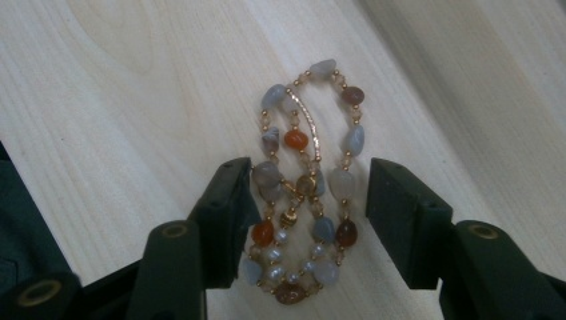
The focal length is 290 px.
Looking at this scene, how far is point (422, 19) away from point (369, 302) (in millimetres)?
113

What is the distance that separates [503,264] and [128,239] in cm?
11.5

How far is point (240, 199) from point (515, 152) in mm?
110

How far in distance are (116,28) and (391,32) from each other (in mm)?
109

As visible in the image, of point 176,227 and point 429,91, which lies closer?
point 176,227

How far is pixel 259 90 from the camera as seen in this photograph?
0.113m

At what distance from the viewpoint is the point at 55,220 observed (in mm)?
110

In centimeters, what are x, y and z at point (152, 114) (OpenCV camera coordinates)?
(-5.0, -1.8, 11.2)

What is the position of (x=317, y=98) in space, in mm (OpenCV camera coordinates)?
(13, -24, 113)

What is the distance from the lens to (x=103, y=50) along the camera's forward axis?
113 millimetres

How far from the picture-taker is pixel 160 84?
0.113m

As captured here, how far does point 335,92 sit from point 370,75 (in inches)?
0.61

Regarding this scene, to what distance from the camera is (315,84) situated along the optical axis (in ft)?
0.372

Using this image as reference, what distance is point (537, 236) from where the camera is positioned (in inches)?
4.41

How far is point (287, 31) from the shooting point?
11.5cm

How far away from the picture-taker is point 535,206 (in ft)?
0.369

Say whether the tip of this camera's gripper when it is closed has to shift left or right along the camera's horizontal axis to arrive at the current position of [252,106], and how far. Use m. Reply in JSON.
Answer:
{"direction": "left", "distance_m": 0.020}

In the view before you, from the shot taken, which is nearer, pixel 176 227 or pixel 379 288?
pixel 176 227

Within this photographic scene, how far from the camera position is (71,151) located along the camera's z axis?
111mm

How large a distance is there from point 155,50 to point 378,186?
0.098m

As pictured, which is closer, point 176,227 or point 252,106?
point 176,227

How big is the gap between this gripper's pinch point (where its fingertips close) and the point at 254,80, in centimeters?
4.2

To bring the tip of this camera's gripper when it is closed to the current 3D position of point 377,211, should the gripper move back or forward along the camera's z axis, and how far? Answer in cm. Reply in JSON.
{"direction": "back", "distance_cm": 2.5}

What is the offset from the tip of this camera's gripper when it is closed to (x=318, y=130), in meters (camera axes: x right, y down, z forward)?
(0.005, -0.018, 0.000)

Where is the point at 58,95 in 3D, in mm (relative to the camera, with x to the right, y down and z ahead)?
(-88, -25, 112)
